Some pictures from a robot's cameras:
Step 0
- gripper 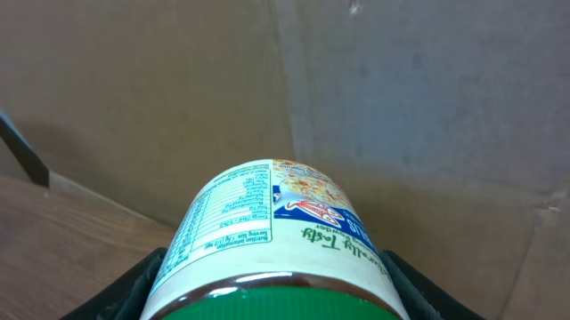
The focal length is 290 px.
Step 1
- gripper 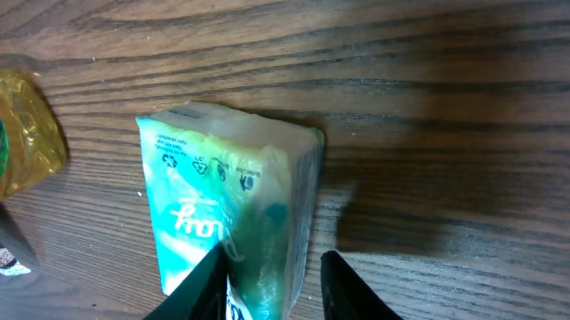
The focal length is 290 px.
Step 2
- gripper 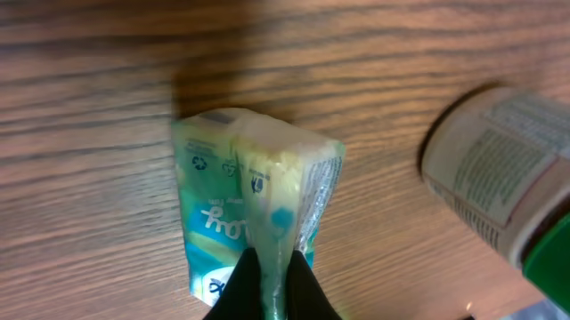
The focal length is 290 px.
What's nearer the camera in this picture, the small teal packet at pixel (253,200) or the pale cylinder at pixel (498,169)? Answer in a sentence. I'd say the small teal packet.
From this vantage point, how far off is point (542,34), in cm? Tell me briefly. Looks like 13.2 cm.
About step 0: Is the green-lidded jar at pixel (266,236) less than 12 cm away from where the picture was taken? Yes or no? yes
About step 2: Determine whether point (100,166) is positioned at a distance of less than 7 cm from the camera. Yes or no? no
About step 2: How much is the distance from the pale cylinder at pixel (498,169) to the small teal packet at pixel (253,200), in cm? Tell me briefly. About 10.4 cm apart.
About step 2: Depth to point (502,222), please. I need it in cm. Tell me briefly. 11.5 cm from the camera.
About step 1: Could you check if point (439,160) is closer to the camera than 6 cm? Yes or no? no
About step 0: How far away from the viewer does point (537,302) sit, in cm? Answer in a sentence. It's about 17.8 cm away.
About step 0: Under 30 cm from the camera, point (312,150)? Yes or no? yes
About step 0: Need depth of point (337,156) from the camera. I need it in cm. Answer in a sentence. The depth is 19.0 cm.
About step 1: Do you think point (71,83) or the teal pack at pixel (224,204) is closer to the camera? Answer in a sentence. It's the teal pack at pixel (224,204).
